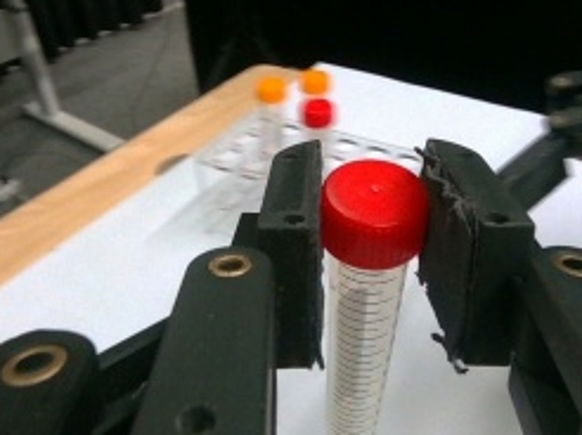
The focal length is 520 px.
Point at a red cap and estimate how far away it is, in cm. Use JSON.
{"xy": [374, 197], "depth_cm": 8.7}
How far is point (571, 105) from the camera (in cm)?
21.9
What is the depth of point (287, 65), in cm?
156.3
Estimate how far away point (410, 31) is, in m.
1.152
